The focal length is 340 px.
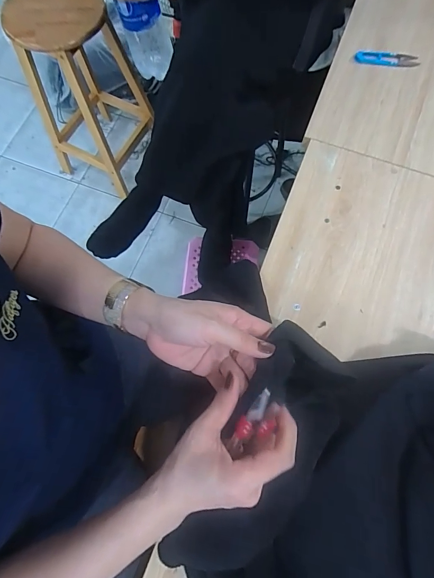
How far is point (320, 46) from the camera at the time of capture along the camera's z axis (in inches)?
29.80

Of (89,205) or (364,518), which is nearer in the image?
(364,518)

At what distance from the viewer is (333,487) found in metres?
0.358

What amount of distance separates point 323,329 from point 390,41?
0.582 m

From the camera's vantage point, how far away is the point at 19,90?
1.523 m

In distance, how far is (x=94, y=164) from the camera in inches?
49.87

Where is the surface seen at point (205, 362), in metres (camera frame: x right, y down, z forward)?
(-0.011, 0.070, 0.325)

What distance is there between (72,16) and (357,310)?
3.316ft

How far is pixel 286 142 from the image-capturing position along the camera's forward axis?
1.435m

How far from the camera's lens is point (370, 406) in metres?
0.390

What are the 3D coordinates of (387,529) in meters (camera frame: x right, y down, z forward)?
(0.164, 0.232, 0.333)

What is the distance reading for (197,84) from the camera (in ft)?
2.486

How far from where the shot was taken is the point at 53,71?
4.421 feet

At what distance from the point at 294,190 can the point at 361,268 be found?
167 mm

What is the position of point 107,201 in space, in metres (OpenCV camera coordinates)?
(-0.460, -0.369, 1.423)

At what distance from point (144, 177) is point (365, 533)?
2.417 feet

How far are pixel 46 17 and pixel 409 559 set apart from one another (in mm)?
1266

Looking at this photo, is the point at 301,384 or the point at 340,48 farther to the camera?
the point at 340,48

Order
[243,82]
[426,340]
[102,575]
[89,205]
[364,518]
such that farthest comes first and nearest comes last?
[89,205], [243,82], [426,340], [364,518], [102,575]

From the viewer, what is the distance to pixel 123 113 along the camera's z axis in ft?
4.908

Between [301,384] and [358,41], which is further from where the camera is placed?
[358,41]

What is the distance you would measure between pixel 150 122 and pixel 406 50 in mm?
975

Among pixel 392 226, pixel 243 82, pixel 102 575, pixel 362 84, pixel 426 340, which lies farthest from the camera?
pixel 243 82
